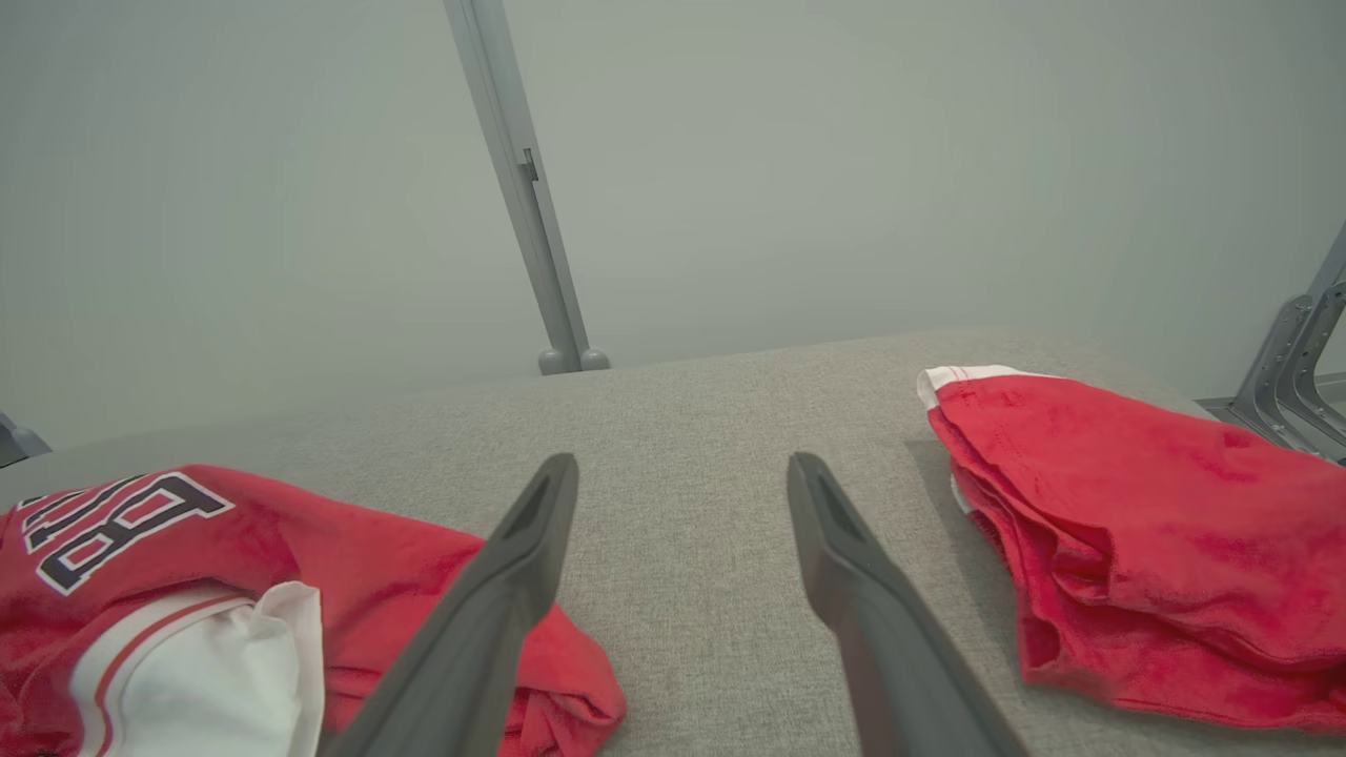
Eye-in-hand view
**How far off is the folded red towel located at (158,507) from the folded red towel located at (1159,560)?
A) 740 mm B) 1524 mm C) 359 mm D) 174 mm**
C)

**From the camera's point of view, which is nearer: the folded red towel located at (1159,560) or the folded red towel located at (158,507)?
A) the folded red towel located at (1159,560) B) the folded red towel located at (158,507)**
A)

